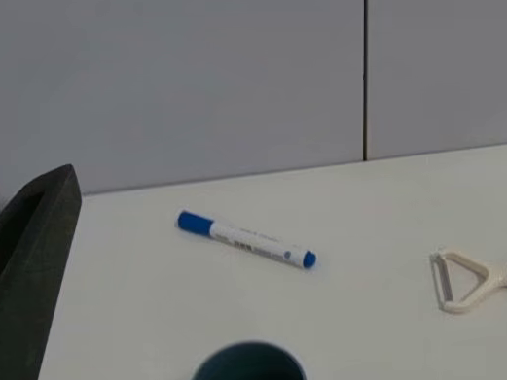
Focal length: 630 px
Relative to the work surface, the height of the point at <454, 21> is 15 centimetres.
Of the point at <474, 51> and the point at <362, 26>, the point at <474, 51> is lower.
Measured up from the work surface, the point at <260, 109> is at 8 centimetres.
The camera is 44 centimetres above the work surface.
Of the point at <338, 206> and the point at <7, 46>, the point at <7, 46> is higher.
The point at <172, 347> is 0 centimetres above the work surface.
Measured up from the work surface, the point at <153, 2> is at 21 centimetres.
